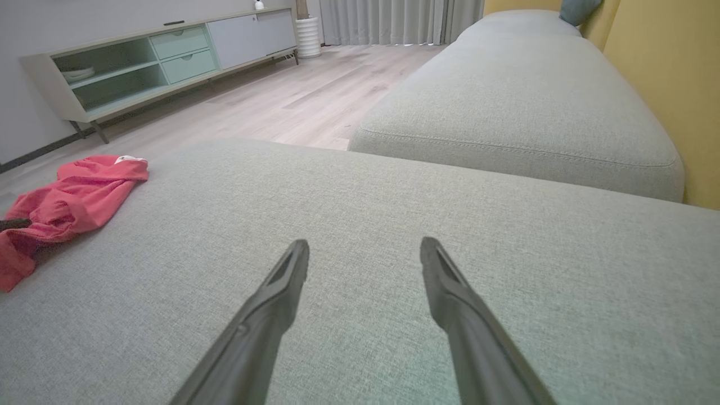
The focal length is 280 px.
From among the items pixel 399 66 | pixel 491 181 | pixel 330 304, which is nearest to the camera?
pixel 330 304

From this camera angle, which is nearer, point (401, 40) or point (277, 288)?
point (277, 288)

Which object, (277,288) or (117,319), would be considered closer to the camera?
(277,288)

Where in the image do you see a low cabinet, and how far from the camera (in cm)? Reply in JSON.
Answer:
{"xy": [168, 57], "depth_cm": 179.3}

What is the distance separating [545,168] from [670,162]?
172 millimetres

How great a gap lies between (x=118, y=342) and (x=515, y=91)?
0.670 m

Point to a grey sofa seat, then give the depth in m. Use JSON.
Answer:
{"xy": [360, 192], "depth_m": 0.291}

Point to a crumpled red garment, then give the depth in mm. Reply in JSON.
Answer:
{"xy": [68, 203], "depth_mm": 262}

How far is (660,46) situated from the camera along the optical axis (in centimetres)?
57.0

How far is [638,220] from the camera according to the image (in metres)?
0.226

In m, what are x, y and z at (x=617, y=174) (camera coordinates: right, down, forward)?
(0.371, -0.074, 0.387)

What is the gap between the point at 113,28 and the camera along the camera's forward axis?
67.31 inches

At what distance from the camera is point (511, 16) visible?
159.2cm

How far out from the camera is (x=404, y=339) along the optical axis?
0.529ft

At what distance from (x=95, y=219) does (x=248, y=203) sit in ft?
0.544

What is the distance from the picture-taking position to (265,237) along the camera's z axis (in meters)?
0.245

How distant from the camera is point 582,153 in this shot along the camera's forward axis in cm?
40.2

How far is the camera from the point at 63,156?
151.9cm

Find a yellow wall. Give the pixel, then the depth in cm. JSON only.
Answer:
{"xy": [664, 68], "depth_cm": 53.4}

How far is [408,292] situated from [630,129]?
0.501 metres

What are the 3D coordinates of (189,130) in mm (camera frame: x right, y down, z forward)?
(-1027, -575, 1647)
